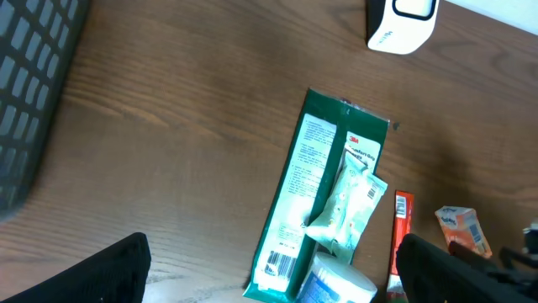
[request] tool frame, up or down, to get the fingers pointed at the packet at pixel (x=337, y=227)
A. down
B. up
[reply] A.
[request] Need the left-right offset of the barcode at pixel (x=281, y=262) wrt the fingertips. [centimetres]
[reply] Right: 1.4 cm
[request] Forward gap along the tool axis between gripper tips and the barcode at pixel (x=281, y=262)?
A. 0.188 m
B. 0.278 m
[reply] A.
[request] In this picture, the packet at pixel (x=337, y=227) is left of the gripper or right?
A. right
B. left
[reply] A.
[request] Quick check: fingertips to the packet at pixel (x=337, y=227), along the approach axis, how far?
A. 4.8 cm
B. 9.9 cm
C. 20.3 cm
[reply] C.
